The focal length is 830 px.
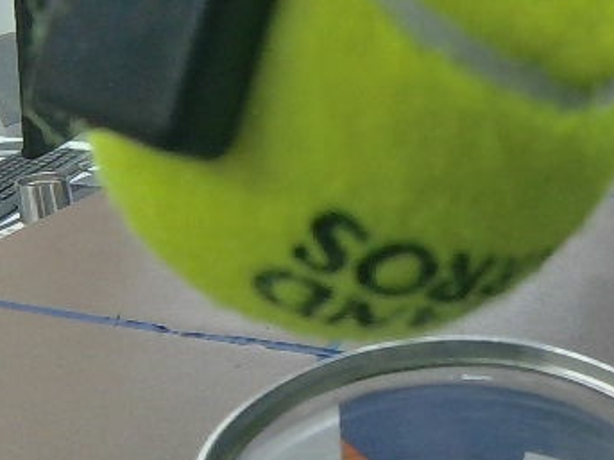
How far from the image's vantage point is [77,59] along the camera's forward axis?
11.4 centimetres

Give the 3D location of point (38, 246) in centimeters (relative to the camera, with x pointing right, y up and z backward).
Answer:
(-26.0, -1.4, -84.9)

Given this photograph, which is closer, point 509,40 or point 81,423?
point 509,40

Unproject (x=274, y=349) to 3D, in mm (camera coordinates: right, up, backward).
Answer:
(-22, -85, -611)

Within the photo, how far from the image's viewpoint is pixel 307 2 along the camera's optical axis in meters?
0.109

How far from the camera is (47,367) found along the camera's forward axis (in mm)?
612

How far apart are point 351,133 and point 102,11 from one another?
36 mm

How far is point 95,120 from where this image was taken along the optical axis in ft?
0.373

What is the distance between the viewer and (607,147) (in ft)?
0.395

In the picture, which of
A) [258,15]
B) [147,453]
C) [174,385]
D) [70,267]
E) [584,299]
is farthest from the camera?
[70,267]

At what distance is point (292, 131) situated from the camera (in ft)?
0.369

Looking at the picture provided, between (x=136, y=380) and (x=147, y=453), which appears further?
(x=136, y=380)

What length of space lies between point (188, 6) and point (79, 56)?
0.060 ft

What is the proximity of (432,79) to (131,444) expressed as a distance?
45.0cm

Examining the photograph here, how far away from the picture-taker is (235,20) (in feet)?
0.345

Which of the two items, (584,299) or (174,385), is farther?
(584,299)

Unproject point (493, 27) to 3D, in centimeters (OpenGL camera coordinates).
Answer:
(2.5, 2.7, -10.7)

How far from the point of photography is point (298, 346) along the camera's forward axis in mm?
614

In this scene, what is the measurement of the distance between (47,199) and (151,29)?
2.985 feet

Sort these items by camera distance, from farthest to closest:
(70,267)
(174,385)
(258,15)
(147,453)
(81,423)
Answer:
(70,267) → (174,385) → (81,423) → (147,453) → (258,15)

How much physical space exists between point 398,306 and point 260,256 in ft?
0.074

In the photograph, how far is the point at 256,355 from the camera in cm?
60.8
